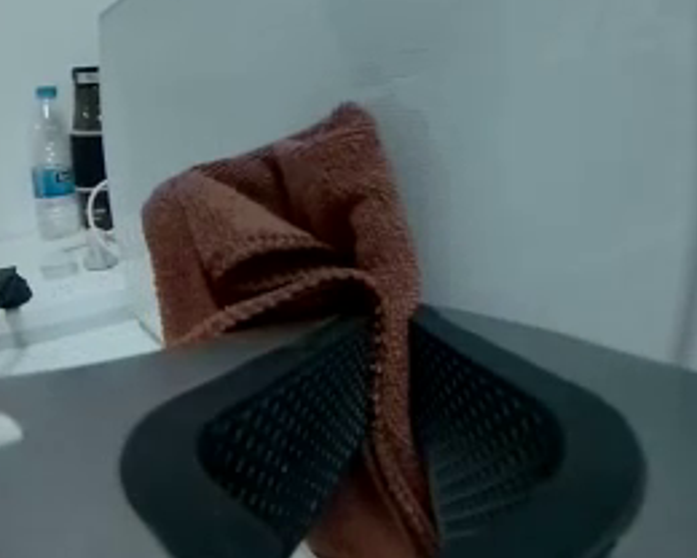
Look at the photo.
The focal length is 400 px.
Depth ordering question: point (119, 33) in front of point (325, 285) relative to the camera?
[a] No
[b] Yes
a
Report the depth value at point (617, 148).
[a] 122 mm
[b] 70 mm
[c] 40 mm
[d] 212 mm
b
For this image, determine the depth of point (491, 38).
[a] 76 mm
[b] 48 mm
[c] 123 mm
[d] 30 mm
a
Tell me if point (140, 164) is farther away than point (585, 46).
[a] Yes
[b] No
a
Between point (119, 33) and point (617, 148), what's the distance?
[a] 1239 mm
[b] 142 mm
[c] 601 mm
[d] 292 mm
d
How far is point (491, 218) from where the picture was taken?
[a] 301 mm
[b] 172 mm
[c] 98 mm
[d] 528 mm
c
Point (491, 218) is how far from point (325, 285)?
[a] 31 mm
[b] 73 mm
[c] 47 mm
c
